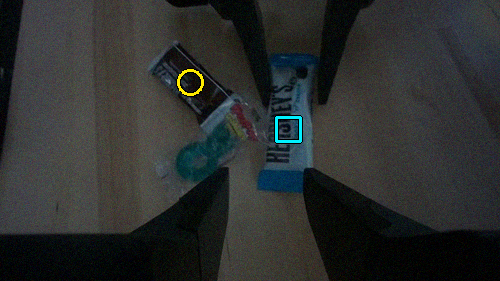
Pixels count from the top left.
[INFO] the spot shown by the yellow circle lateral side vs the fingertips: Left.
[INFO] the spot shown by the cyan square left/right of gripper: Right.
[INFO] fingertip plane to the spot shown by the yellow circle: 3.0 in.
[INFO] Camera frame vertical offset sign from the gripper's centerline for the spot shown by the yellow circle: Up.
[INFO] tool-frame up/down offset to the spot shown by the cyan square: Up 0.3 in.
